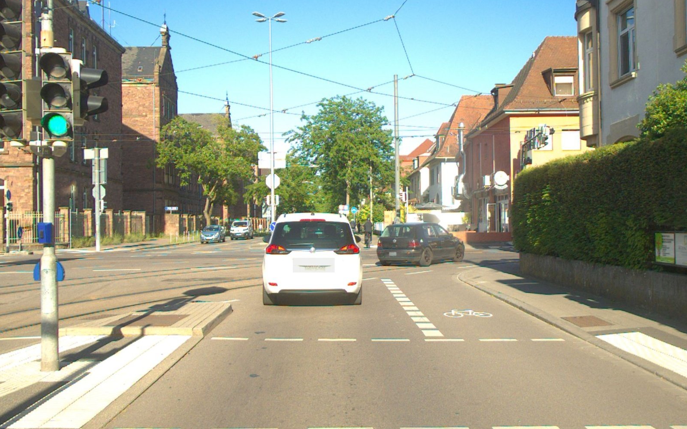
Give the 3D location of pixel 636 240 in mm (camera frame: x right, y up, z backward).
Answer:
(4660, -400, -10974)

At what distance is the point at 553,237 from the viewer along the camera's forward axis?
49.6 feet

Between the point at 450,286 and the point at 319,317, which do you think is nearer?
the point at 319,317

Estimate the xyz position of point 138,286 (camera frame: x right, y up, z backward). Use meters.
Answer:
(-4.82, -1.63, -16.49)

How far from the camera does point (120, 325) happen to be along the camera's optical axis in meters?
9.29

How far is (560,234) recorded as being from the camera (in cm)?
1452

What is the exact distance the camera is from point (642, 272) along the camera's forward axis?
10.9 m

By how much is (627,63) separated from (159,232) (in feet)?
217

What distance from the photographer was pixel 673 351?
783cm

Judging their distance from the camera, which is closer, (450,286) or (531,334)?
(531,334)

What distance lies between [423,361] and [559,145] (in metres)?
36.3

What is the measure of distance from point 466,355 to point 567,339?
1.81 meters

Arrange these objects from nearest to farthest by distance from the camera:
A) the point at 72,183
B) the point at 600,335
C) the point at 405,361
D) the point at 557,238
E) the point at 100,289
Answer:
the point at 405,361 → the point at 600,335 → the point at 557,238 → the point at 100,289 → the point at 72,183

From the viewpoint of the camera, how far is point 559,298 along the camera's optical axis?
1254 cm

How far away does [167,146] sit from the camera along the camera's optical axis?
77.5 meters

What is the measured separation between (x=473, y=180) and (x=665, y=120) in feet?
137

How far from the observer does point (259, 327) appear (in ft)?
33.0

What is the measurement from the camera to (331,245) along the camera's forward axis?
38.7 ft

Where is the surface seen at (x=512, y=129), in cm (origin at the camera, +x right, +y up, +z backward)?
(1013, 482, -4148)

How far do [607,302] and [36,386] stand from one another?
29.3ft

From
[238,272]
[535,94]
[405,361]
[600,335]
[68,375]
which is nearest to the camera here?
[68,375]

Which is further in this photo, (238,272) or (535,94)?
(535,94)

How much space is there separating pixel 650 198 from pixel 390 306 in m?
4.68
